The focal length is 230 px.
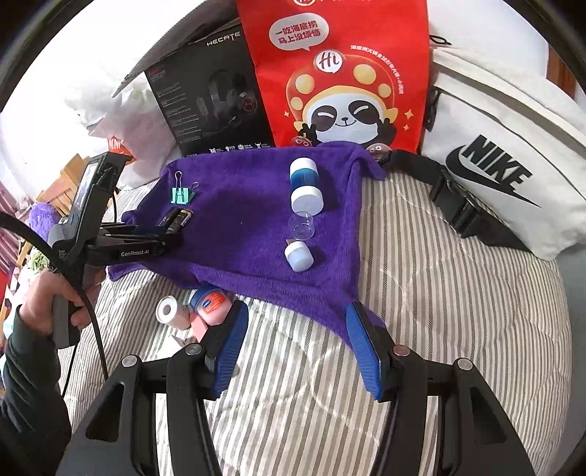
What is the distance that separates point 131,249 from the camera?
0.570ft

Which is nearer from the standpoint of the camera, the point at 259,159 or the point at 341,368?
the point at 341,368

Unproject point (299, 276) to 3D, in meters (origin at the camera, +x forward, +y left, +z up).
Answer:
(0.220, -0.002, -0.027)

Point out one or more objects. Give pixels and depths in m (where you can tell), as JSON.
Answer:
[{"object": "round blue-and-red tin", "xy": [210, 301], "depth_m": 0.202}, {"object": "striped quilt", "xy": [440, 293], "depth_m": 0.186}, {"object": "white tape roll", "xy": [167, 310], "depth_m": 0.199}, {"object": "clear cap", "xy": [301, 226]}, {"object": "blue-and-white tube", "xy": [305, 185], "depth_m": 0.246}, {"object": "small white-blue plug", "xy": [299, 255], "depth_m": 0.208}]

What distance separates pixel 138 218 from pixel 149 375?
0.32 m

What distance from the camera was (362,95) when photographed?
231mm

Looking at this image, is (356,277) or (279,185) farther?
(279,185)

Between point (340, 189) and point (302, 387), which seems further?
point (340, 189)

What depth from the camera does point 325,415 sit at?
0.478ft

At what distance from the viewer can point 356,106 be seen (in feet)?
0.81

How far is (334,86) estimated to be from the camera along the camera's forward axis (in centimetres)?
23.1

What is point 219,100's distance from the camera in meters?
0.29

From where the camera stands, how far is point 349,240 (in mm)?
197

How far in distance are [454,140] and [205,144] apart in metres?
0.41

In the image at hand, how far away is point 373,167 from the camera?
0.27 metres

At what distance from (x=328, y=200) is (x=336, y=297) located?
142mm

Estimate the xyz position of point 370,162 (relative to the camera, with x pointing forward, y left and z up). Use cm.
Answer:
(26.1, -9.2, 11.0)

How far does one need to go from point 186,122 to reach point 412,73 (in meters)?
0.38
